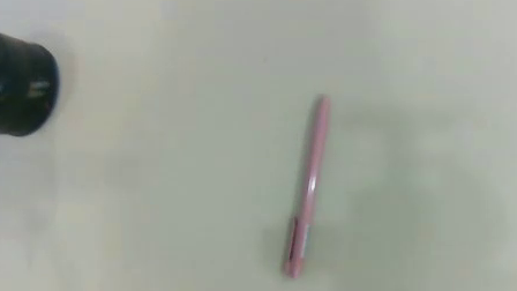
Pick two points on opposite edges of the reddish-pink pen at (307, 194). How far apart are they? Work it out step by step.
Real size ~ 13.7 cm
Endpoints: (290, 276), (328, 99)
Size in pixels = sqrt((328 - 290)**2 + (276 - 99)**2) = 181 px
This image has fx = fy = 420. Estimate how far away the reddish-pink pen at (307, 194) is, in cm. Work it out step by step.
Distance from the camera = focal length * real size / size in pixels = 420 * 13.7 / 181 = 31.8 cm
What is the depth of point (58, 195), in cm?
30.9
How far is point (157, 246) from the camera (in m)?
0.317
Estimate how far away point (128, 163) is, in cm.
30.9
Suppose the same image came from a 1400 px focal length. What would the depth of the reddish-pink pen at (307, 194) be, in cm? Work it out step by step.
Distance from the camera = focal length * real size / size in pixels = 1400 * 13.7 / 181 = 106.0 cm
